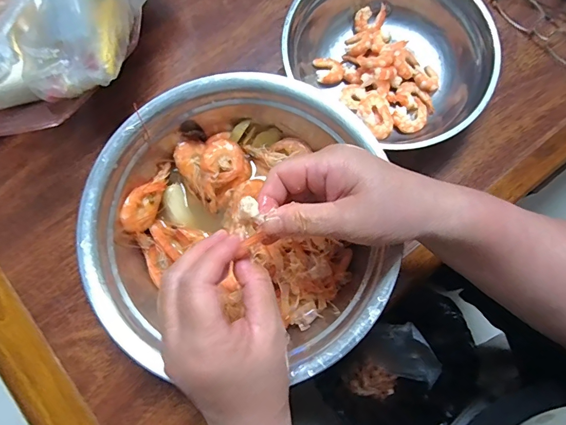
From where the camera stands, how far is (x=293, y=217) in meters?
0.257

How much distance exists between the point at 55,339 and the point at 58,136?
7.95 inches

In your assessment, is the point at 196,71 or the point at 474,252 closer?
the point at 474,252

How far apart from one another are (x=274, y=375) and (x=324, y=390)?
38.2 centimetres

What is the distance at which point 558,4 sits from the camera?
428mm

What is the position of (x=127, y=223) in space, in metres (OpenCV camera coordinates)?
(-0.131, 0.009, 0.343)

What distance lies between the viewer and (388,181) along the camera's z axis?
0.791 feet

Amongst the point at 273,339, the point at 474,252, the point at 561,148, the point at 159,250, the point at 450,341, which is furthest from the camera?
the point at 450,341

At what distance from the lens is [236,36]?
0.438 metres

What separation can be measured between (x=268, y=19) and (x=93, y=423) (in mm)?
436

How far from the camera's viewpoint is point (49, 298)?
0.385 metres

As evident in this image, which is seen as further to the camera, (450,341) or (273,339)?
(450,341)

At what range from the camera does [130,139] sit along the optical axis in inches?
13.23

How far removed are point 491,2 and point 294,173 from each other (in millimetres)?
356

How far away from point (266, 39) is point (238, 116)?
0.112 meters

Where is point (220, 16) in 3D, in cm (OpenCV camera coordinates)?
(-6.8, -21.8, 44.5)

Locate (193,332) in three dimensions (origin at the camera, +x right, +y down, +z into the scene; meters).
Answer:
(-0.047, 0.063, 0.212)

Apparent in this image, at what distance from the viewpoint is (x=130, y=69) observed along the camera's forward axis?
42.9cm

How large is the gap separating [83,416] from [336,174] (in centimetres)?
31.9

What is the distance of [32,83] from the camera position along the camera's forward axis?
0.353m

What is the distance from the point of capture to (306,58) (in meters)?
0.414

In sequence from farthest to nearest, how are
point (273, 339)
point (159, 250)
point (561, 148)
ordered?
1. point (561, 148)
2. point (159, 250)
3. point (273, 339)

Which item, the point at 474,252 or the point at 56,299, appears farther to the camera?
the point at 56,299
